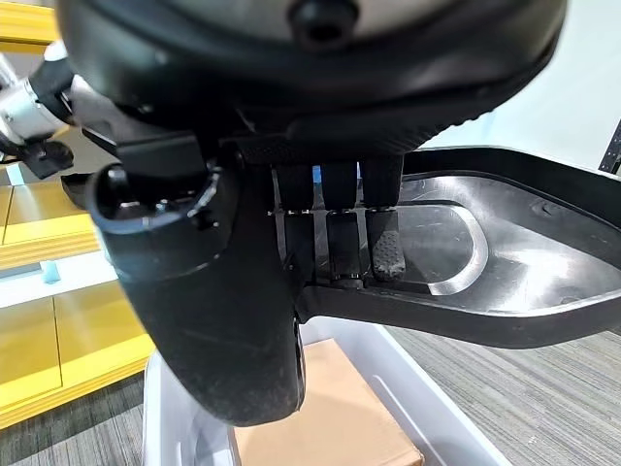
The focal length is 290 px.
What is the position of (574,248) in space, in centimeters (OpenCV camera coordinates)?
(15.1, 0.3, 16.5)

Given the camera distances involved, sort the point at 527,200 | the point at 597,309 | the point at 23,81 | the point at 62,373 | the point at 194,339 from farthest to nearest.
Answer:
the point at 62,373 → the point at 23,81 → the point at 527,200 → the point at 597,309 → the point at 194,339

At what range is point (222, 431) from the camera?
54.2cm

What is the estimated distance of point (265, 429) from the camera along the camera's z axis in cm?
46.5

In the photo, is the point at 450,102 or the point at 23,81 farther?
the point at 23,81

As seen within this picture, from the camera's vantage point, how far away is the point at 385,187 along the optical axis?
114 mm

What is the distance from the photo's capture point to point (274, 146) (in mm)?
68

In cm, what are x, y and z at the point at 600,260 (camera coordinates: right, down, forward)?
(15.7, 1.0, 15.5)

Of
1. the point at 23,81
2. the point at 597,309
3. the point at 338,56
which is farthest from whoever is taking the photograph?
the point at 23,81

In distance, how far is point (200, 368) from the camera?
0.074 m

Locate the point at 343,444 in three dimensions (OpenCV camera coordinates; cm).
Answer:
(5.0, 31.6, 45.4)

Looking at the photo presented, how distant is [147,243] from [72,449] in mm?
950

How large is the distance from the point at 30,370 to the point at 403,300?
0.926 meters

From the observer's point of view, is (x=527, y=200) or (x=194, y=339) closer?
(x=194, y=339)

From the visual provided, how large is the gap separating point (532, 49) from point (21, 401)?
0.924 m

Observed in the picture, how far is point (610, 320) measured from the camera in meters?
0.109

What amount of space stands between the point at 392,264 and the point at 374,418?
0.478 meters

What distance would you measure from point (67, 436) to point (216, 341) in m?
0.961

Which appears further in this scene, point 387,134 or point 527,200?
point 527,200

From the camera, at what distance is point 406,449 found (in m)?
0.445

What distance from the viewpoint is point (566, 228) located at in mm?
177

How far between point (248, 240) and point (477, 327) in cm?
8.9

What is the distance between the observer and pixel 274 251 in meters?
0.077
